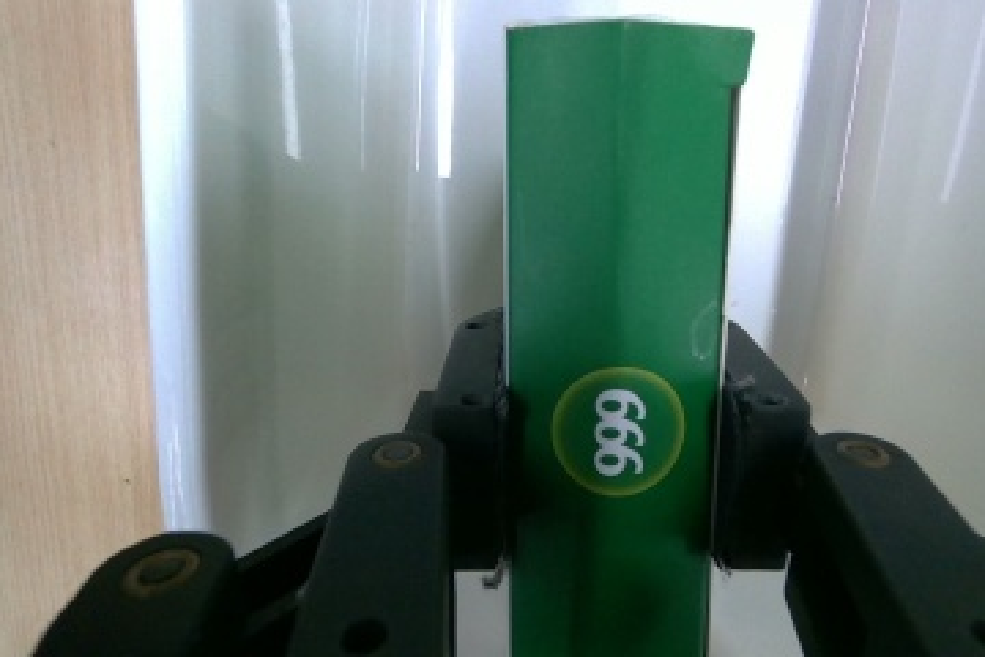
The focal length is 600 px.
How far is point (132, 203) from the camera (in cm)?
20.4
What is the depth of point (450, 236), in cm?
20.9
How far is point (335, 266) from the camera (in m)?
0.209
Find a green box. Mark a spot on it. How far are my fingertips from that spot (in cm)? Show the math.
Where the fingertips would meet: at (593, 362), depth ≈ 11.2 cm
Green box: at (622, 86), depth ≈ 7.2 cm
Forward = object depth - fingertip depth = 7.2 - 11.2 = -4.0 cm
Right of the fingertips ≈ 0.0 cm
Down from the fingertips ≈ -3.6 cm
Distance = sqrt(forward^2 + right^2 + down^2) = sqrt((-4.0)^2 + 0.0^2 + (-3.6)^2) = 5.4 cm
